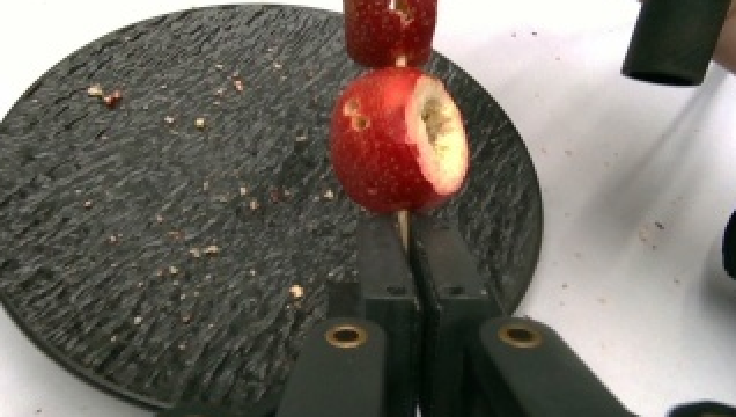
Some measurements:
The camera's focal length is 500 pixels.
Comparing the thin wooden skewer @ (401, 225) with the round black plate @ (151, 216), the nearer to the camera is the thin wooden skewer.
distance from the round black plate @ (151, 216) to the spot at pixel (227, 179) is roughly 1.3 inches
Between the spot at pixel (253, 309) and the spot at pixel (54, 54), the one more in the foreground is the spot at pixel (253, 309).
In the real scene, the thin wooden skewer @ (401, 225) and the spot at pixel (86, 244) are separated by 4.9 inches, point to point.
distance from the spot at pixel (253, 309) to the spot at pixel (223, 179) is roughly 2.4 inches
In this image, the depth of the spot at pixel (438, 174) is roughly 3.4 inches.
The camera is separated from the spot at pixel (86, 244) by 6.5 inches.
